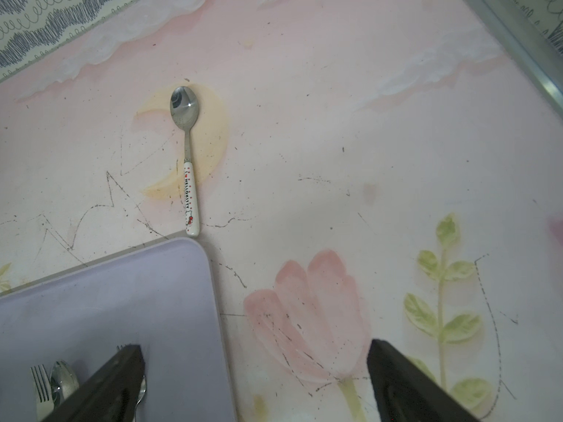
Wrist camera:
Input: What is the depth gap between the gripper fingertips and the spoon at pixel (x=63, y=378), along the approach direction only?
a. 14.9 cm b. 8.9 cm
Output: b
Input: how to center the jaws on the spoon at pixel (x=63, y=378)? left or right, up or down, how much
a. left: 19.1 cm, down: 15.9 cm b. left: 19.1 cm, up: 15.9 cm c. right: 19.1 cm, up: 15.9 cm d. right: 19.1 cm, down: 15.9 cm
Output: a
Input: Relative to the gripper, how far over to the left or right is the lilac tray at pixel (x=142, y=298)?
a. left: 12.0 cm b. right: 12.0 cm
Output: a
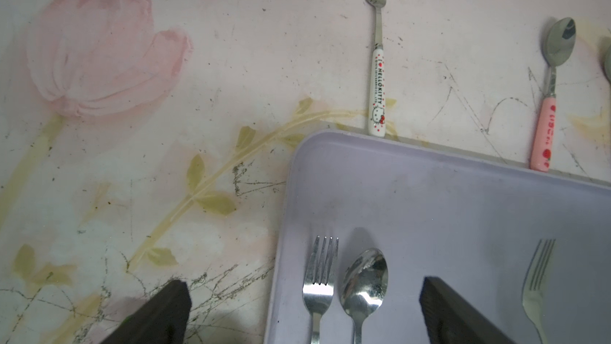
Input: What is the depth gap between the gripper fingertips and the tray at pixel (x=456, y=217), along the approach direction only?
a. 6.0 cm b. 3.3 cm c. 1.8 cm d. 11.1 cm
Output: d
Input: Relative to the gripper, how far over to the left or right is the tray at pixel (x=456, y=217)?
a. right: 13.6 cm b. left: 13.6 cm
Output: a
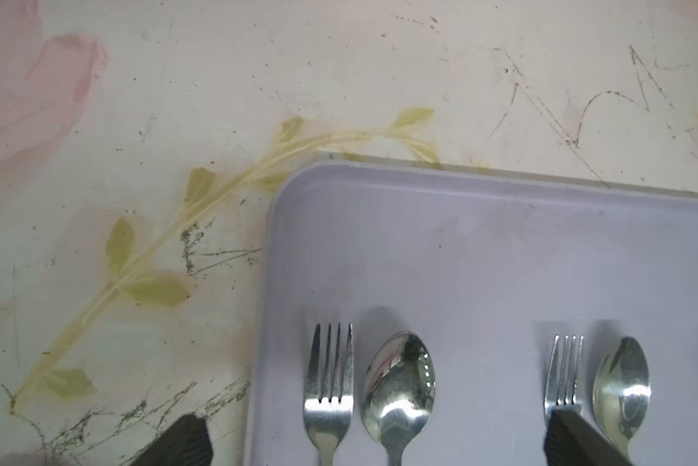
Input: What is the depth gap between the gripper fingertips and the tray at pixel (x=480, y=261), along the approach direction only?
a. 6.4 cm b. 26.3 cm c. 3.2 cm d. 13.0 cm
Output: d
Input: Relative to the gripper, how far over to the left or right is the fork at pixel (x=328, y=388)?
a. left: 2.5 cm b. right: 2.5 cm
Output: a
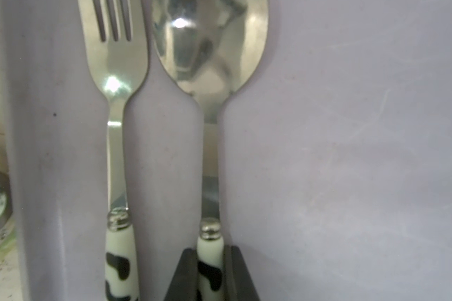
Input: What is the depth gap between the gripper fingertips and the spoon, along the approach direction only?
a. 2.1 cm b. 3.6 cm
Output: a
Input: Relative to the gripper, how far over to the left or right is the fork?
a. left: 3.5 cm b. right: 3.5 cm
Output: a
